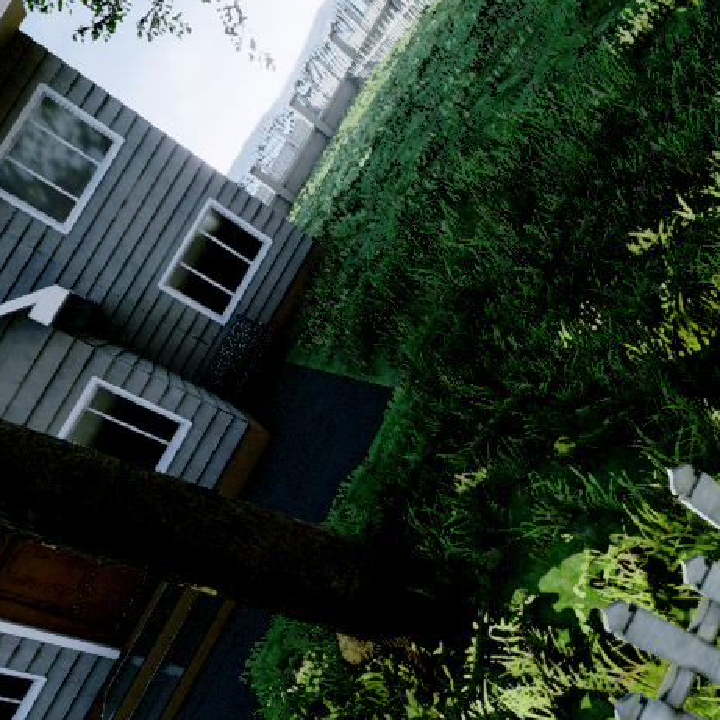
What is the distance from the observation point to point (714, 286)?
247 cm

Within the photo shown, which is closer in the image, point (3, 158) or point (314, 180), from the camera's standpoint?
point (3, 158)

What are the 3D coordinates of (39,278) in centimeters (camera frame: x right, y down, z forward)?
(-554, -136, 919)

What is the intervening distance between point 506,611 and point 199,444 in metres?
5.69

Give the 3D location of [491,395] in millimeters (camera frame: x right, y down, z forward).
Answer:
(976, 276, 3637)

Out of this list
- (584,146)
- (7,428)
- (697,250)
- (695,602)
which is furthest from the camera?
(584,146)

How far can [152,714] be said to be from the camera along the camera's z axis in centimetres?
561

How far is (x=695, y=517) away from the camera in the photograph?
1.98 m

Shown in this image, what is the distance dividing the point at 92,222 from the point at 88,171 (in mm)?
878

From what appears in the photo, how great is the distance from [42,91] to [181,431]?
6395 millimetres

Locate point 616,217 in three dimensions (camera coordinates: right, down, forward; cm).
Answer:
(178, -97, 349)

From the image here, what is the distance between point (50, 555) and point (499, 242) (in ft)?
22.8

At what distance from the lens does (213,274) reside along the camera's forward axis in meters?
10.3

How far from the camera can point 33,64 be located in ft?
29.7

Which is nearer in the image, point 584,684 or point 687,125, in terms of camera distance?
point 584,684

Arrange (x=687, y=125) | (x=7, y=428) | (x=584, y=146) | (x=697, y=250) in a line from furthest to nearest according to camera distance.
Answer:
1. (x=584, y=146)
2. (x=687, y=125)
3. (x=697, y=250)
4. (x=7, y=428)

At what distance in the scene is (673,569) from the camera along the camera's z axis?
2.06m

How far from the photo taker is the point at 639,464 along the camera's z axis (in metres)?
2.45

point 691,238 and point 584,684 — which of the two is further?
point 691,238

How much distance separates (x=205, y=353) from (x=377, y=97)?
1010 cm

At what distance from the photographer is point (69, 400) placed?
674 cm

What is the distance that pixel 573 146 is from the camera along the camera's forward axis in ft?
13.8

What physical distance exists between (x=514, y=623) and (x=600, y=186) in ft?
10.3
